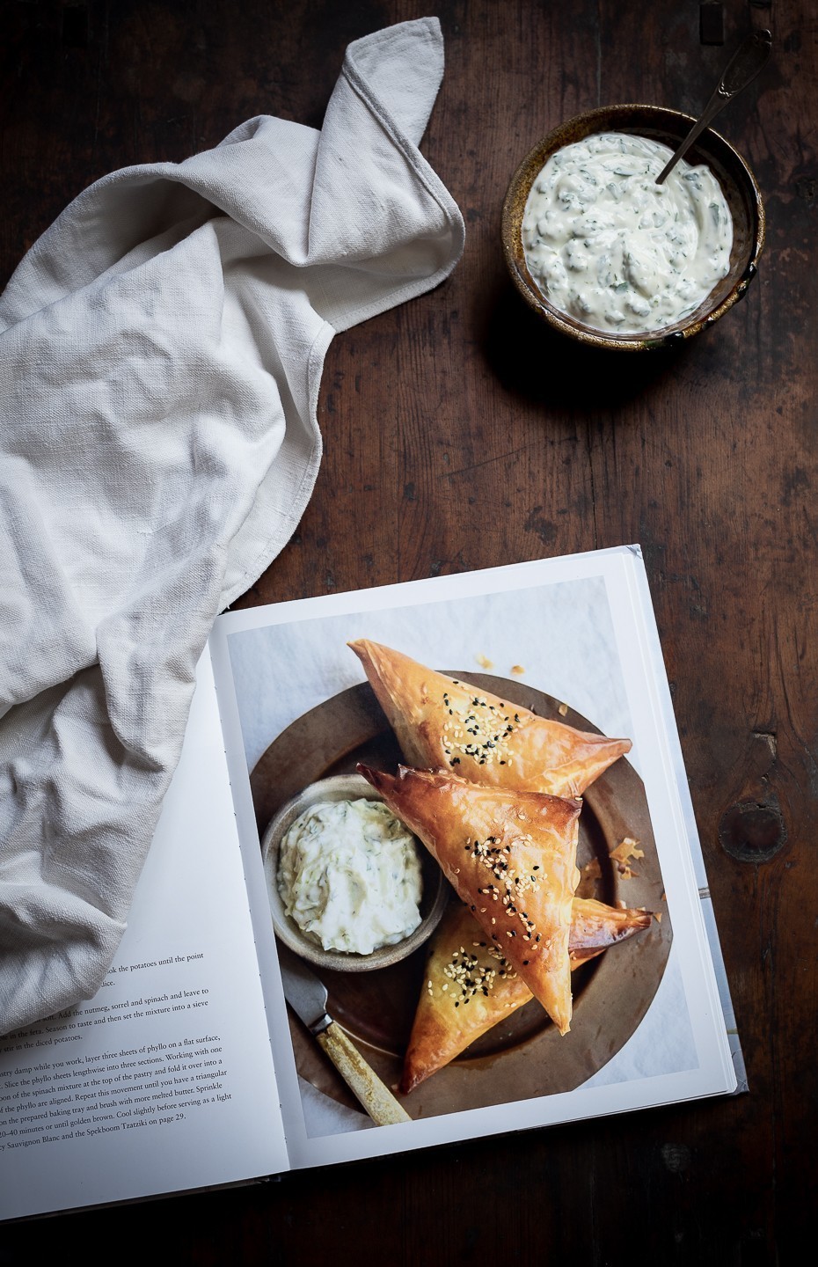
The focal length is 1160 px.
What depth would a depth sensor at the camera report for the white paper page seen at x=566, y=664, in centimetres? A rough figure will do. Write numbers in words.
fifty-three centimetres
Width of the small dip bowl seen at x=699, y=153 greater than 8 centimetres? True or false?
true
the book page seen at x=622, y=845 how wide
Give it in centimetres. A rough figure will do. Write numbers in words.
twenty centimetres
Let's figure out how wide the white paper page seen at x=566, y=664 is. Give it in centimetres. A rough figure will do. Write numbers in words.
twenty centimetres
